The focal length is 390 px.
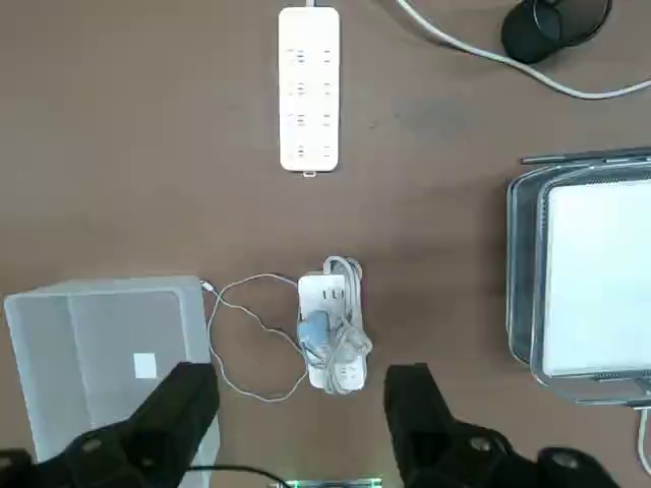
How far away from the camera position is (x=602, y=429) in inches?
25.74

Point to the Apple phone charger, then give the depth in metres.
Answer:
(145, 364), 0.637 metres

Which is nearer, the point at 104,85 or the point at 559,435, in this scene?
the point at 104,85

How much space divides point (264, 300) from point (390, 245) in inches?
8.32

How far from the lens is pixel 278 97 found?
0.556 m

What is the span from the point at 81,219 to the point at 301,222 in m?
0.335

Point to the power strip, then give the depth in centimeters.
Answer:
(307,85), 53.3 centimeters

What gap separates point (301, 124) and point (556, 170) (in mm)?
322

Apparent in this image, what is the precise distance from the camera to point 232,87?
0.554 meters

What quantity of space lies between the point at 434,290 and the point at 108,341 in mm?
527

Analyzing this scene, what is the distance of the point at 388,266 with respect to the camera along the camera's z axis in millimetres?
603

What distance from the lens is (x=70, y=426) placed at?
0.614 m

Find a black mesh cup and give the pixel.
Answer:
(554, 24)

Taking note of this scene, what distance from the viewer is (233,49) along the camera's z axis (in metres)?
0.544

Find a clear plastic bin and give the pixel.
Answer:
(61, 306)

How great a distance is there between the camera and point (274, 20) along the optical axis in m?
0.536

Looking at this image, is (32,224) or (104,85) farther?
(32,224)

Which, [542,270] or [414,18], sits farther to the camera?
[414,18]

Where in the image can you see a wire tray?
(519, 276)

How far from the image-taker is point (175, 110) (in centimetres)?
56.1

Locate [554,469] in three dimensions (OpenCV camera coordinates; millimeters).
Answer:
(48, 47, 83)

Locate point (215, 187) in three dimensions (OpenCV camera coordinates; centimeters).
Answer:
(-16.8, -9.0, 58.2)
